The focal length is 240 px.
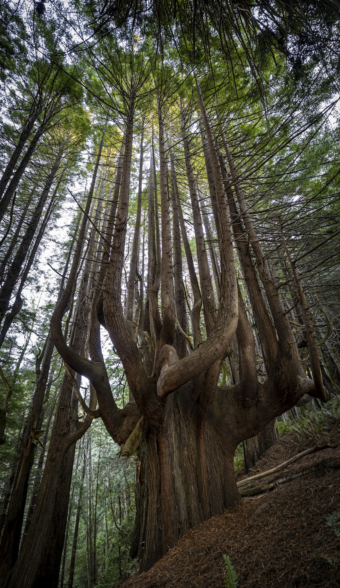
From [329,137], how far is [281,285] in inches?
266

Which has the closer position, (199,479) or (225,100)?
(199,479)

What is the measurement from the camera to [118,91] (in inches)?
197

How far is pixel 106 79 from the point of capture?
456 cm

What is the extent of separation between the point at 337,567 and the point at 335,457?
244 cm

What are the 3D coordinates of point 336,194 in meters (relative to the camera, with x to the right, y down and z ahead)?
(2.11, -1.26, 3.00)

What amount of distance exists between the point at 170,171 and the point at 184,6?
15.5 feet

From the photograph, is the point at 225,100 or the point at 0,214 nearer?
the point at 0,214

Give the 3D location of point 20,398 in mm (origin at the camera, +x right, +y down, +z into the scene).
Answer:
(-5326, 3747, 8453)

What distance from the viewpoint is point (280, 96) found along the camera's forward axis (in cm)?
434

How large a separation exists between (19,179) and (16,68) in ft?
11.1

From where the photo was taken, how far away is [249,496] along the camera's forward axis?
407 cm

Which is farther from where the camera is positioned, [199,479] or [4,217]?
[4,217]

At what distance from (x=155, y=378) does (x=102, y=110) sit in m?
7.24

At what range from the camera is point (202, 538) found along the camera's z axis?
8.84 ft

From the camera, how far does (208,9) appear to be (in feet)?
6.77

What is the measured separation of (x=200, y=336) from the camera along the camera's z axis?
408cm

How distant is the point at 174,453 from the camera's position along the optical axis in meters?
3.56

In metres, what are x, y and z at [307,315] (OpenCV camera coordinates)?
(1.95, 0.31, 3.35)

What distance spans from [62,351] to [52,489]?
2557mm

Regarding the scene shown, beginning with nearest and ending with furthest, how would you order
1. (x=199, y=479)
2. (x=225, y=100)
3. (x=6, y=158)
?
(x=199, y=479)
(x=225, y=100)
(x=6, y=158)

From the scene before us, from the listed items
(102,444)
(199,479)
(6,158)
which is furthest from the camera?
(102,444)

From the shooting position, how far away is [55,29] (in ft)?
16.5
